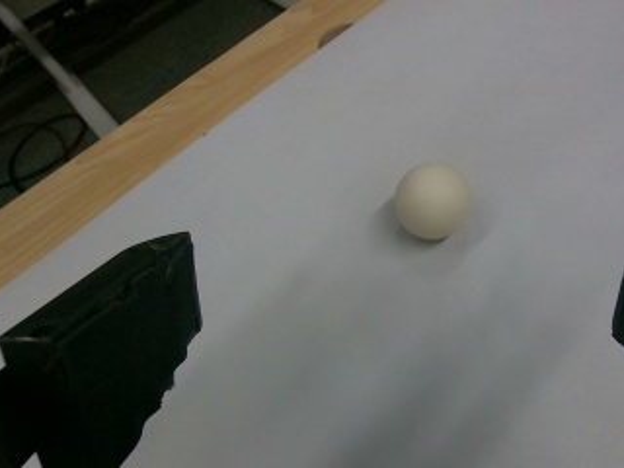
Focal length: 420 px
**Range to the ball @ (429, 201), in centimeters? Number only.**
20.9

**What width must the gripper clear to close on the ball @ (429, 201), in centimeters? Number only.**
4.1

